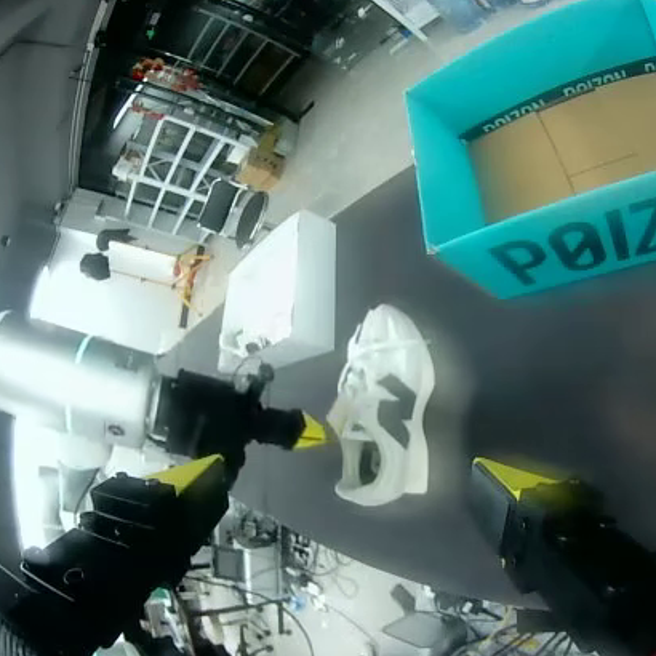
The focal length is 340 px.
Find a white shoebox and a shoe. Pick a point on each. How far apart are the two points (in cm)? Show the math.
White shoebox: at (279, 304), depth ≈ 80.5 cm
Shoe: at (386, 384), depth ≈ 43.1 cm
Offset in the image plane ≈ 26.5 cm
Depth offset = 80.5 − 43.1 = 37.4 cm
Distance = √(offset in the image plane² + depth offset²) = √(26.5² + 37.4²) = 45.8 cm
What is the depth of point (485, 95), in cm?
36.2
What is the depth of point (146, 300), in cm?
425.1
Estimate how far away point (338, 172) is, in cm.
229.9
